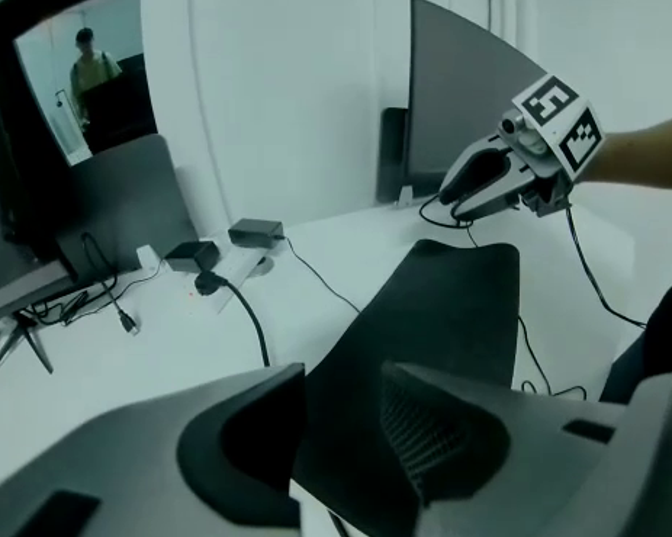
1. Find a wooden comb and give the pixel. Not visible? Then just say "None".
None
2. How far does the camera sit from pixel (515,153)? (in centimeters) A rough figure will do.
19 cm
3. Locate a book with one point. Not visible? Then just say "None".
None
